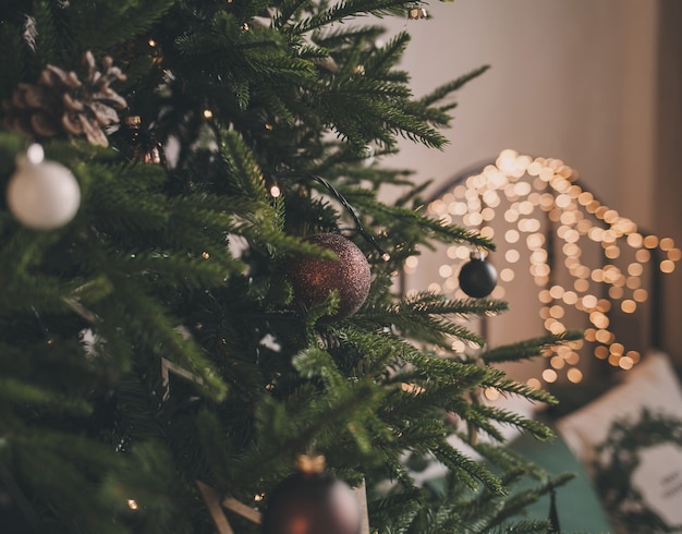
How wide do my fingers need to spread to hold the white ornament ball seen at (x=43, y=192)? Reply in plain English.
I'd say 0.055 meters.
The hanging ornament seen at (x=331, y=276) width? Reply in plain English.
Roughly 0.080 meters.
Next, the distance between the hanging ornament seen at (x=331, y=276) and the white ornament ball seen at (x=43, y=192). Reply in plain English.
It comes to 0.302 meters.
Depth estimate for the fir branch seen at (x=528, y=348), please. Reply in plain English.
I'd say 0.978 meters.
